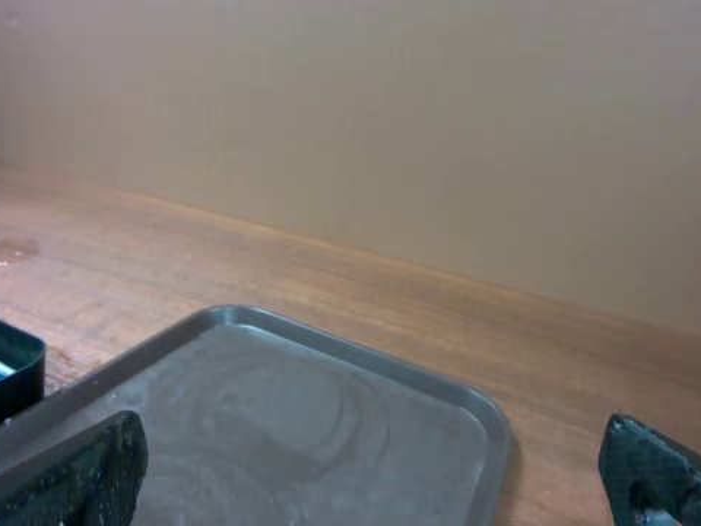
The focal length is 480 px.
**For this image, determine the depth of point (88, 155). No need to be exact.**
Approximately 32 inches.

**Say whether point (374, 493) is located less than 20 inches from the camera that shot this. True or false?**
True.

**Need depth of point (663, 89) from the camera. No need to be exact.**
Approximately 18 inches.

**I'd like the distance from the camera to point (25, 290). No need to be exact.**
Approximately 19 inches.

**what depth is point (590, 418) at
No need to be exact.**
Approximately 15 inches.

